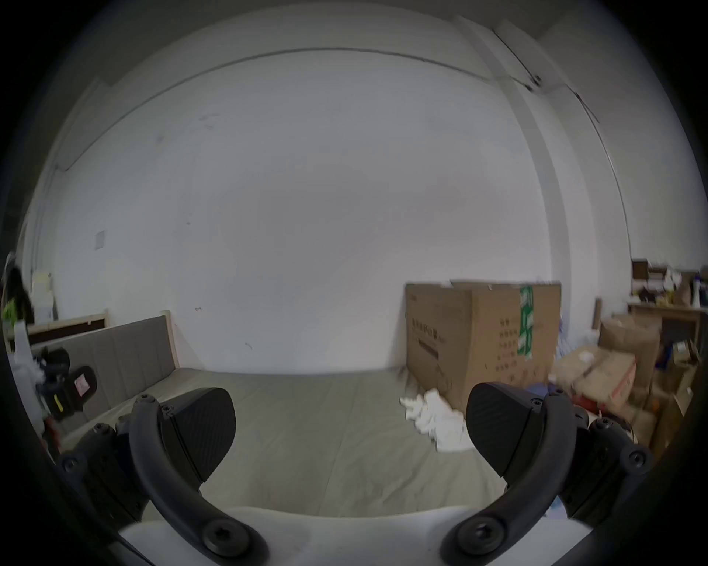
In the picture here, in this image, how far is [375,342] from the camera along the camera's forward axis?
1156 mm

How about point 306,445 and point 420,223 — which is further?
point 420,223

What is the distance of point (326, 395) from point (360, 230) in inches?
33.95

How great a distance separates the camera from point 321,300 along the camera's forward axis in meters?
1.121

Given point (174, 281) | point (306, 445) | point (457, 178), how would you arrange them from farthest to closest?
point (457, 178) → point (174, 281) → point (306, 445)

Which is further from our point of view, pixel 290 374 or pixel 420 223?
pixel 420 223

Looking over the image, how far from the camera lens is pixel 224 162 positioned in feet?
3.433

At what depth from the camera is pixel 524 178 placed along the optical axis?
1242 mm

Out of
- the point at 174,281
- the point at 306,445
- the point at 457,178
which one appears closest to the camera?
the point at 306,445

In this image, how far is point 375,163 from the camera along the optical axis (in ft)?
3.729

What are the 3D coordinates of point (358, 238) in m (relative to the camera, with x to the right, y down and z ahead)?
(0.026, -0.250, 1.135)

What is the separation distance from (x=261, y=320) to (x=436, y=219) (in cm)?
117.6

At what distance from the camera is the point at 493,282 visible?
122.7cm

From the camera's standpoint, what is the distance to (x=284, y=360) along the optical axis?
110.3 cm

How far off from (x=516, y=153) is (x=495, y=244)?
38.48 inches

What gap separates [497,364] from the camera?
571 mm

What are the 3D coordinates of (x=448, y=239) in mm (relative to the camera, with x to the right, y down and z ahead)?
(581, -272, 1185)

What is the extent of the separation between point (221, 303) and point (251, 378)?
0.466 metres

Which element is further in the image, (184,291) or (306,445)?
(184,291)

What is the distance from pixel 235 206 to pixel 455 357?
4.394 feet

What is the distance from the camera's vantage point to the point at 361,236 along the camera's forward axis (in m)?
1.136

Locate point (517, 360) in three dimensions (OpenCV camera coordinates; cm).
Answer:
(59.4, 27.9, 57.9)

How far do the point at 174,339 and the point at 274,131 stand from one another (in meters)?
1.527
